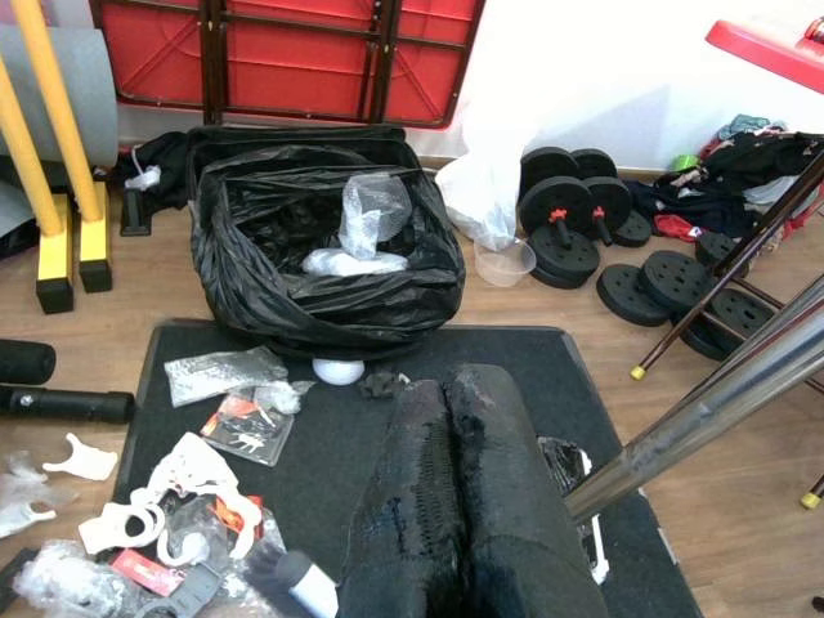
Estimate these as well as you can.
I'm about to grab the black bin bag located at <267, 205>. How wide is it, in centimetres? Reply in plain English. Edge to edge, the black bin bag located at <267, 205> spans 45.2 centimetres.
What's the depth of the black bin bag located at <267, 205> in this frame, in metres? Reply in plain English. The z-distance from the camera to the black bin bag located at <267, 205> is 0.914 metres.
